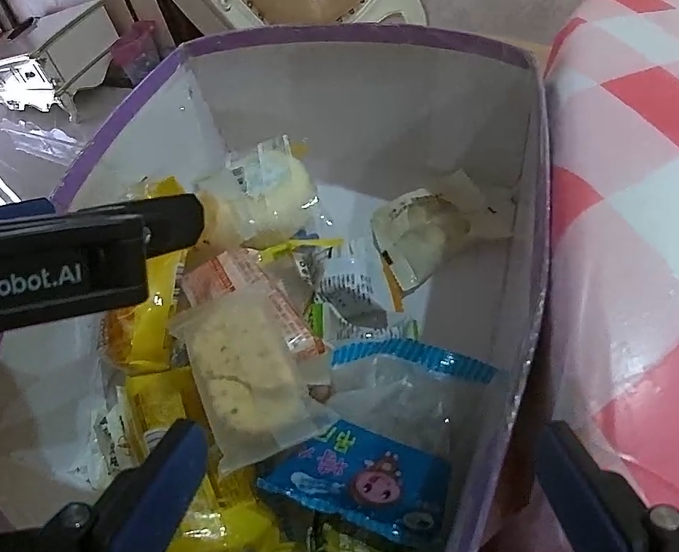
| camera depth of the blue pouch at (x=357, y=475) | 15.5 centimetres. |
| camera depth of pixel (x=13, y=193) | 161.0 centimetres. |
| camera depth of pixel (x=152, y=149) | 27.0 centimetres. |
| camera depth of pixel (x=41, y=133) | 183.3 centimetres. |
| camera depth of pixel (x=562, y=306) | 12.2 centimetres. |
